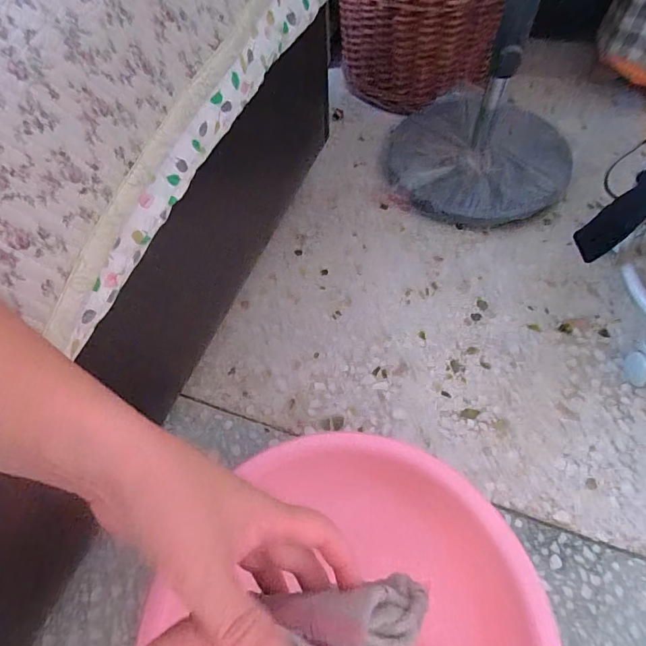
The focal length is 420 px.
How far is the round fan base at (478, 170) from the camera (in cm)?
75.3
